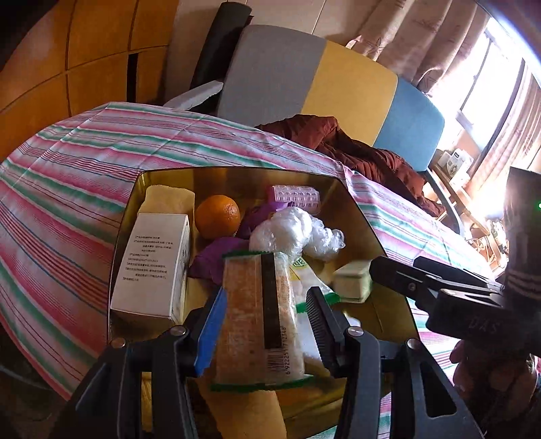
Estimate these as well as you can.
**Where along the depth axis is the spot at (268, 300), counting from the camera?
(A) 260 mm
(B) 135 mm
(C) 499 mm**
(B) 135 mm

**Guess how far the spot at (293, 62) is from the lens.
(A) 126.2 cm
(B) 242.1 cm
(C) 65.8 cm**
(C) 65.8 cm

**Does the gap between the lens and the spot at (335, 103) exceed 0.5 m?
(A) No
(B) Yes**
(B) Yes

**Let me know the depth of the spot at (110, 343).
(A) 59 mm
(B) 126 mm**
(A) 59 mm

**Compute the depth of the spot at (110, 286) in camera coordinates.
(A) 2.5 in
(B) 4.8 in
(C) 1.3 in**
(B) 4.8 in

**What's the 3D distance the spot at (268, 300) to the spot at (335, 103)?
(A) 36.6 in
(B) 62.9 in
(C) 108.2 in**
(A) 36.6 in

